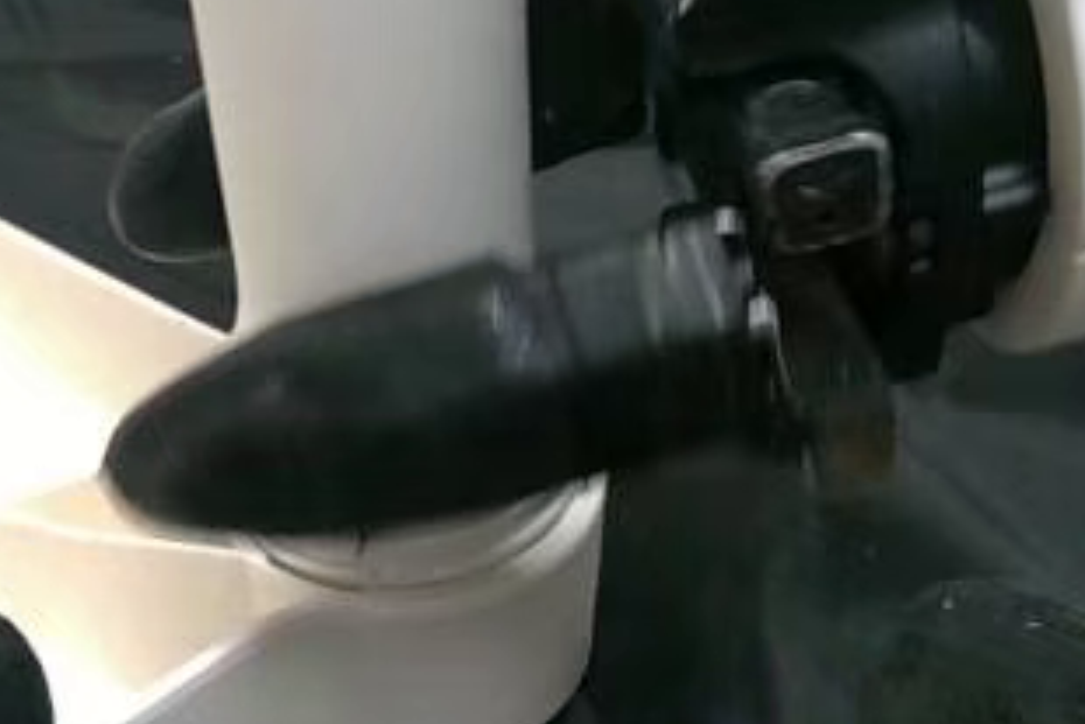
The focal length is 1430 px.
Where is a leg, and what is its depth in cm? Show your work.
Position in the image: (341, 89)
Endpoints: (198, 38), (523, 23)
Span in pixels = sqrt((523 - 198)^2 + (38 - 23)^2) = 325 px
Actual span: about 3.5 cm
Depth = focal length * actual span / span in pixels = 1430 * 3.5 / 325 = 15.4 cm
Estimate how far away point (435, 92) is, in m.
0.150
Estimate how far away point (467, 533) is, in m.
0.184
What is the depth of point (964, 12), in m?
0.135
